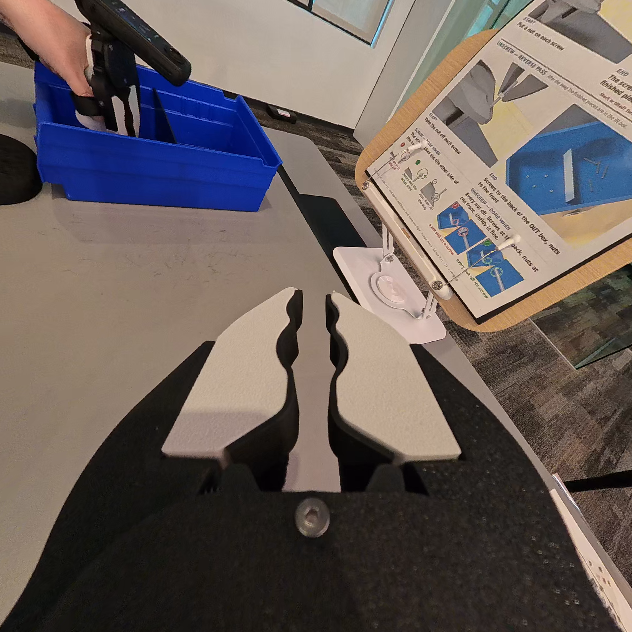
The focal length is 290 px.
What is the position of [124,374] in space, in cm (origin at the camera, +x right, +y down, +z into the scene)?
(-18.8, 5.8, 28.1)

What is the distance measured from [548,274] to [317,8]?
128.58 inches

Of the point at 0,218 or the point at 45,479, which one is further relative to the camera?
the point at 0,218

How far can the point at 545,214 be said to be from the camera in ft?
0.981

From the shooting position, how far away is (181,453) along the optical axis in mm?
61

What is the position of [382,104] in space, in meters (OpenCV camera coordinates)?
(0.696, -2.194, 3.017)

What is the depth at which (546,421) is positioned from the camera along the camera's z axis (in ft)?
5.507

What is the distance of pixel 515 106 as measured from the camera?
327mm

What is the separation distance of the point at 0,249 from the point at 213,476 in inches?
16.08

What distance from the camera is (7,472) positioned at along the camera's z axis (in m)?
0.212

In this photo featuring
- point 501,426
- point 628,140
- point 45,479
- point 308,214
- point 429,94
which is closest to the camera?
point 501,426

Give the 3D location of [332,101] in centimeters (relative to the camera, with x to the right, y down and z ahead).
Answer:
(17.4, -221.8, 299.6)

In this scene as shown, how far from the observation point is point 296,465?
0.296 meters

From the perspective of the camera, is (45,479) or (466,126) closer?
(45,479)

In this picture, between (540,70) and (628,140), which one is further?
(540,70)

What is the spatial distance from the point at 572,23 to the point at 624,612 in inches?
26.64

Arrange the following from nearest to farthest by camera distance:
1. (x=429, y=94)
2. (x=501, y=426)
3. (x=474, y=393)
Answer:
(x=501, y=426) < (x=429, y=94) < (x=474, y=393)

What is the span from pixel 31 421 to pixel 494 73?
0.592 meters

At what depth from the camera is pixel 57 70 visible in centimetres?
34.8

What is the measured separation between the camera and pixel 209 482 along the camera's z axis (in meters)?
0.059

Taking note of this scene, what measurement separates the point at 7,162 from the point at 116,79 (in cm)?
16.7

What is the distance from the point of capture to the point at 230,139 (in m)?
0.573

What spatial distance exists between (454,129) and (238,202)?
0.329 meters
